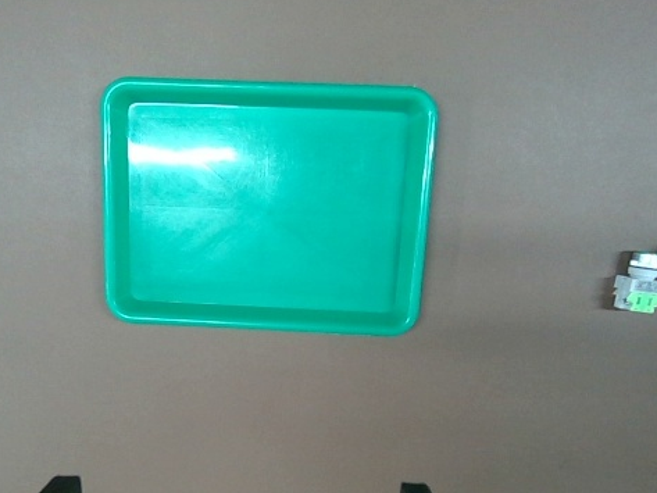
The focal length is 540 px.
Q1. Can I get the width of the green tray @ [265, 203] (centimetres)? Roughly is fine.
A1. I'd estimate 34 centimetres.

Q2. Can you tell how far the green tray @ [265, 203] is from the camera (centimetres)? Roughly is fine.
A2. 58 centimetres.

